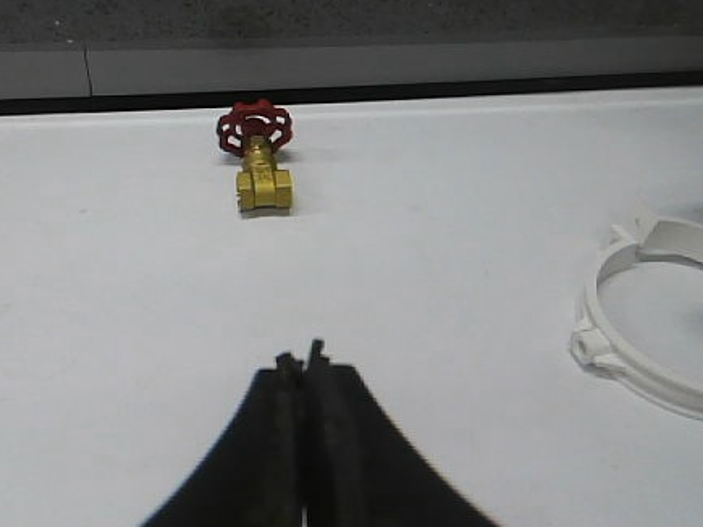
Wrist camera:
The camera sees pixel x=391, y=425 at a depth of 4 inches.
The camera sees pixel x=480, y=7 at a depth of 23 inches.
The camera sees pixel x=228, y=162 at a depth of 21 inches.
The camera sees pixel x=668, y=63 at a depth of 26 inches.
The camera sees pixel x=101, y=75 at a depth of 22 inches.
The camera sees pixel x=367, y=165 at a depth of 22 inches.
